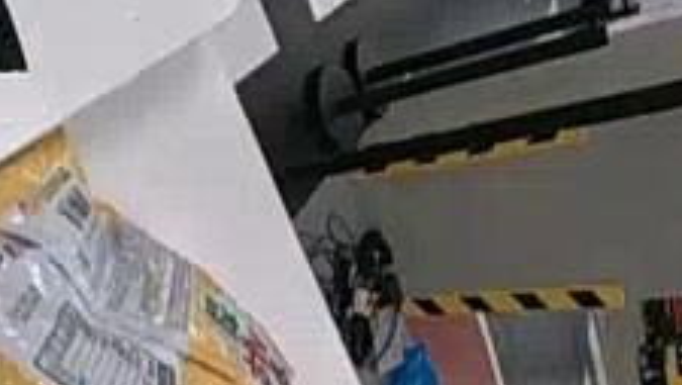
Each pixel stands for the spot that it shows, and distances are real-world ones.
The distance of the spot at column 422, row 4 from the spot at column 580, row 37 is about 1.67m.
Looking through the camera, the spot at column 592, row 59 is about 2.60m away.
The distance from the camera to the spot at column 580, row 37 is 2.00m.
